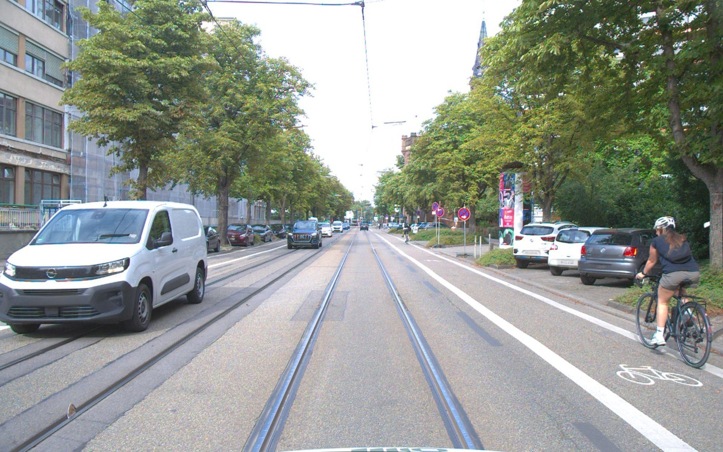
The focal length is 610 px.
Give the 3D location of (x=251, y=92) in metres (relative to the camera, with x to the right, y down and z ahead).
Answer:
(-7.39, -7.86, 38.74)

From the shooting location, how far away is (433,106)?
4692 cm

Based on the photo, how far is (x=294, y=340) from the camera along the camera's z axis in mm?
7848

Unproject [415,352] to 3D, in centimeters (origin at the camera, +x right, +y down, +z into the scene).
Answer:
(57, 149, 730)

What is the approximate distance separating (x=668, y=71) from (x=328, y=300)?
9206mm

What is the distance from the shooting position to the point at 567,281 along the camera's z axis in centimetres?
1691

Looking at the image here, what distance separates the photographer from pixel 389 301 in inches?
466

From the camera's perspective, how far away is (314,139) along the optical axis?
66.3 m

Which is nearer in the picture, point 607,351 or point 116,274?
point 607,351

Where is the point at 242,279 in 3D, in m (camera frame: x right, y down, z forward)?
(-3.36, 1.46, 16.38)

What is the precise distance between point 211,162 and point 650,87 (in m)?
22.9

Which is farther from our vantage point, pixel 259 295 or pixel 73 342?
pixel 259 295

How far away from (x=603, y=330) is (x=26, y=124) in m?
40.1

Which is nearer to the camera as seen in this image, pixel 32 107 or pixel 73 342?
pixel 73 342

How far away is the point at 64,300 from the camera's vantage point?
8.39 metres

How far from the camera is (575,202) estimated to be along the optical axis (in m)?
33.3

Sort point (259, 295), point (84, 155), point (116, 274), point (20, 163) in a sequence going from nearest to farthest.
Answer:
point (116, 274), point (259, 295), point (20, 163), point (84, 155)

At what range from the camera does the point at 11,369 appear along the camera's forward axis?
247 inches

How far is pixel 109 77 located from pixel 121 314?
48.5 feet

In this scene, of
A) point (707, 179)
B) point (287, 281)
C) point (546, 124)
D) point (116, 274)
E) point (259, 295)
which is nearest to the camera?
point (116, 274)

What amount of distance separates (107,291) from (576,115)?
19230 mm

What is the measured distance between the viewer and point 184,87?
25228 mm

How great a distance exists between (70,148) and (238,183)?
1262 centimetres
